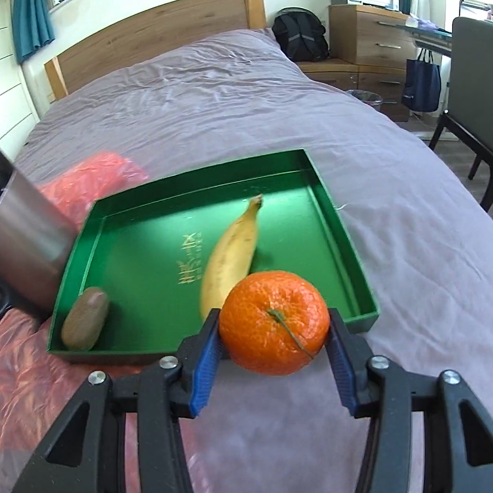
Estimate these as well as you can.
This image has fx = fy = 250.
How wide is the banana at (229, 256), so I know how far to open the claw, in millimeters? The real width of the banana at (229, 256) is roughly 36 mm.
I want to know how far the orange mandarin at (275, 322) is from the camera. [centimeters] Measured from the camera, the orange mandarin at (275, 322) is 9.2 cm away.
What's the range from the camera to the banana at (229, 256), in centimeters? The banana at (229, 256) sits 20.5 cm from the camera.
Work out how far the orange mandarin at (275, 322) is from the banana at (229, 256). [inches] Going straight from the orange mandarin at (275, 322) to the banana at (229, 256) covers 4.8 in.
